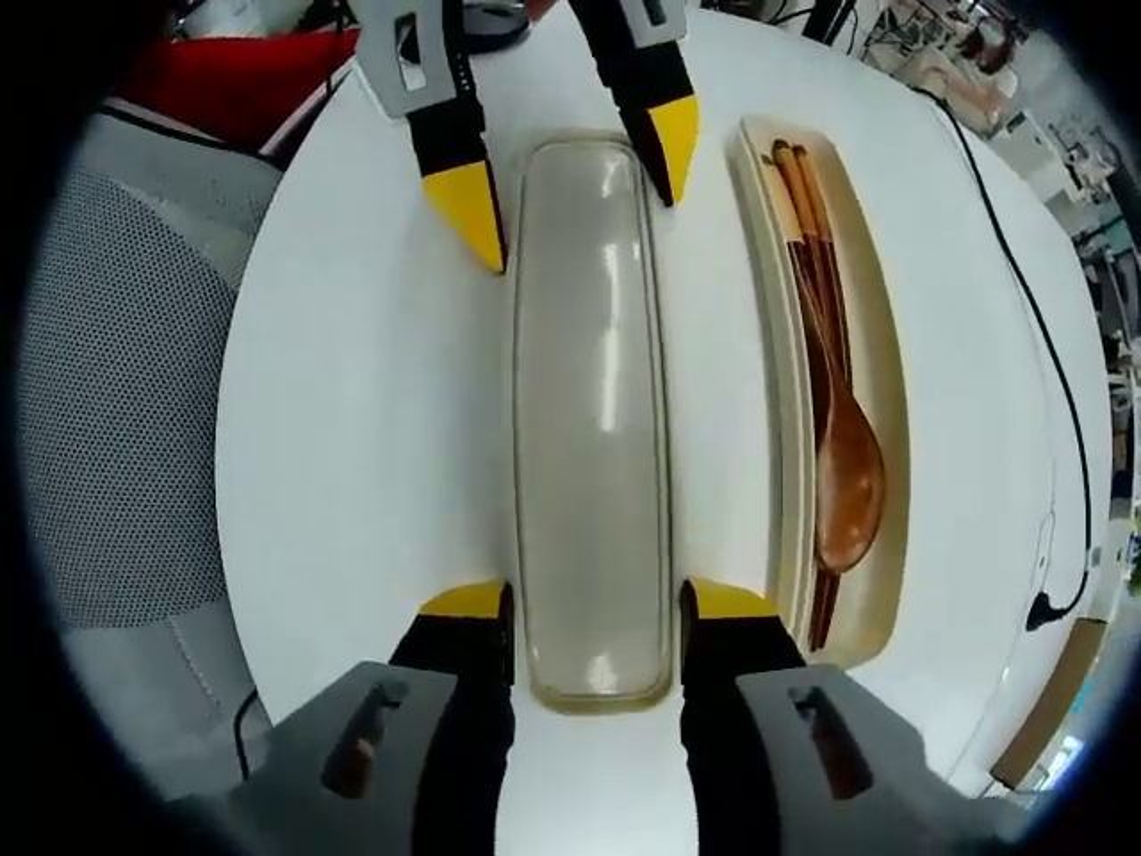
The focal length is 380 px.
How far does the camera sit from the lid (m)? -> 0.12
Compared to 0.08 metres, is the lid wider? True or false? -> false
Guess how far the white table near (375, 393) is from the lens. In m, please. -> 0.13
